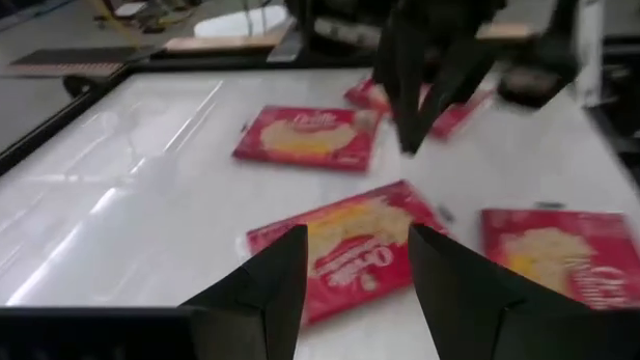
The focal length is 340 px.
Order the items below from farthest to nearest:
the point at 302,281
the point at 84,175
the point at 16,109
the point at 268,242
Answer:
1. the point at 16,109
2. the point at 84,175
3. the point at 268,242
4. the point at 302,281

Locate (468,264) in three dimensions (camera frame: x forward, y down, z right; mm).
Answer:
(74, 19, 33)

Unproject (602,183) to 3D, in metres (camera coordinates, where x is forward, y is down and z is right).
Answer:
(0.310, 0.003, 0.268)

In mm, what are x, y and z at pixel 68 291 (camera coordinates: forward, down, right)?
(302, 100, -225)

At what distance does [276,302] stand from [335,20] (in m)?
0.214

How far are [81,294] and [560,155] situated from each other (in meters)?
0.485

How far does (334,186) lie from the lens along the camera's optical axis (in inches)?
14.06

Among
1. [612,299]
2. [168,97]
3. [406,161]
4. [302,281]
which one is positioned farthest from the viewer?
[168,97]

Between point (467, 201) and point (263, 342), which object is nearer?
point (263, 342)

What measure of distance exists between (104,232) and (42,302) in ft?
0.254

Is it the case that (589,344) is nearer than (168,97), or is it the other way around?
(589,344)

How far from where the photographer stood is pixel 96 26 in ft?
13.874

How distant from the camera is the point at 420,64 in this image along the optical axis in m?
0.211

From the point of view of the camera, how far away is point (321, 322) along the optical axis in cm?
25.2

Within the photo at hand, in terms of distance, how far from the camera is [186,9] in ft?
13.945

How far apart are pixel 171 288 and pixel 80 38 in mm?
4831

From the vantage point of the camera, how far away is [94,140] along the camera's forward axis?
0.491 m

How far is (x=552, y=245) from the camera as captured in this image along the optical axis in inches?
9.98

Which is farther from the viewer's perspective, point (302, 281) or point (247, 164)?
point (247, 164)

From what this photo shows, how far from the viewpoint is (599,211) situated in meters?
0.288

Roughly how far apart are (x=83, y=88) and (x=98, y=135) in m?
0.171

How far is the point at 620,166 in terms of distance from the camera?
0.321 m

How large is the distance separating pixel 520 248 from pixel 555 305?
9.30 inches
